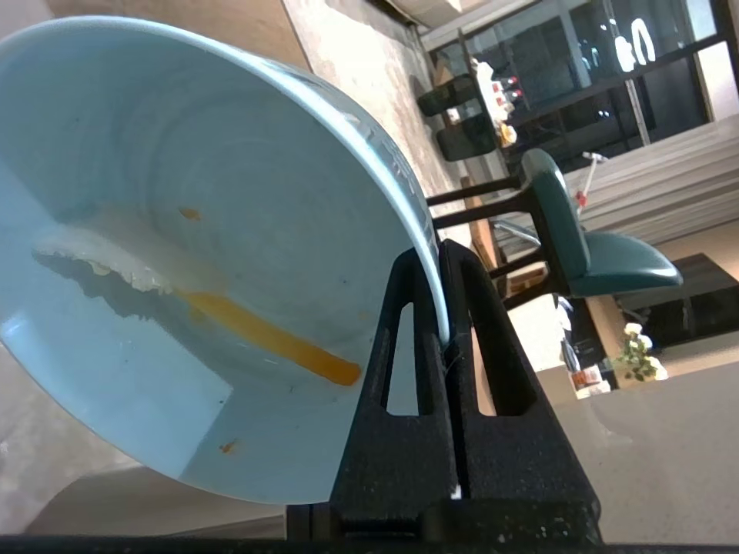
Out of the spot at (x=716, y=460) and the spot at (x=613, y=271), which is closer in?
the spot at (x=716, y=460)

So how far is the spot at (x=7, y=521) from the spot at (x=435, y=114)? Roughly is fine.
10ft

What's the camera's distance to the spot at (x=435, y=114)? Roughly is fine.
11ft

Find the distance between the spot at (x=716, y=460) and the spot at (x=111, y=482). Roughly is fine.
2ft

